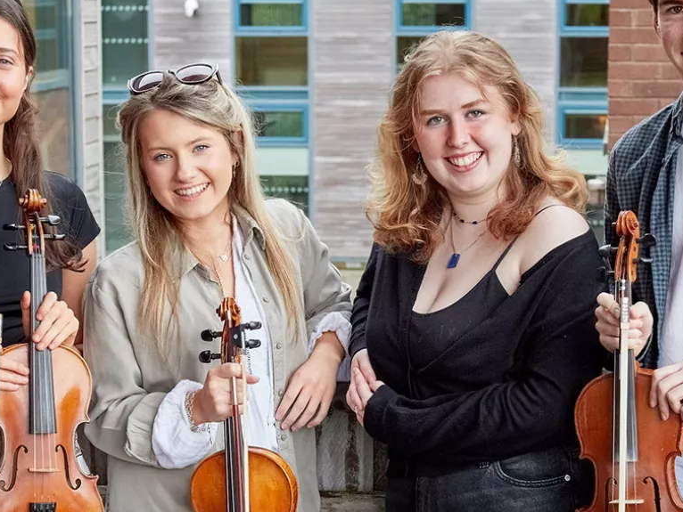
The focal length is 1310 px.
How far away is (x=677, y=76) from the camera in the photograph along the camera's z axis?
19.6ft

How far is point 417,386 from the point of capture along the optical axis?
230 cm

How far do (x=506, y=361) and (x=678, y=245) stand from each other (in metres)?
0.40

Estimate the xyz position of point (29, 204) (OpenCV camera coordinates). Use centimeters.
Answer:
(-52, -9, 221)

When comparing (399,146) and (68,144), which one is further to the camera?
(68,144)

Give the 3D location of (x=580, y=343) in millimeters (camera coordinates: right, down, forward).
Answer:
(399, 146, 2187)

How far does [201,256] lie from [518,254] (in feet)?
1.93

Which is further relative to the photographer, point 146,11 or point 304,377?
point 146,11

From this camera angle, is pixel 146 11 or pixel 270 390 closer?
pixel 270 390

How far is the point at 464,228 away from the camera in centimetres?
237

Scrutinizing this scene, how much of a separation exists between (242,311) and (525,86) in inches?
25.7

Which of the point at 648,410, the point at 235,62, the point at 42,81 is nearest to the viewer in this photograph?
the point at 648,410

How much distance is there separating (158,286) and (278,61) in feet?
50.0

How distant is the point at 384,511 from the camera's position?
2.69 m

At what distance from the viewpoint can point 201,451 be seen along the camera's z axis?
2.27 meters

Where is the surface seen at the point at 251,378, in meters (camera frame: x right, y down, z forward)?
(-0.15, 0.21, 2.20)

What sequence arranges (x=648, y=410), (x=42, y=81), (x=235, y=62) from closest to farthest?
(x=648, y=410), (x=42, y=81), (x=235, y=62)

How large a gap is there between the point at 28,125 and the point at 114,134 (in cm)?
1257

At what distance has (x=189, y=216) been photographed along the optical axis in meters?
2.35

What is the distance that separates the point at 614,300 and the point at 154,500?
0.89 metres

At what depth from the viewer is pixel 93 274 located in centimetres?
244

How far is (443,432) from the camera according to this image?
2.20 meters

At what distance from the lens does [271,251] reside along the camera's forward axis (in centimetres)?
244
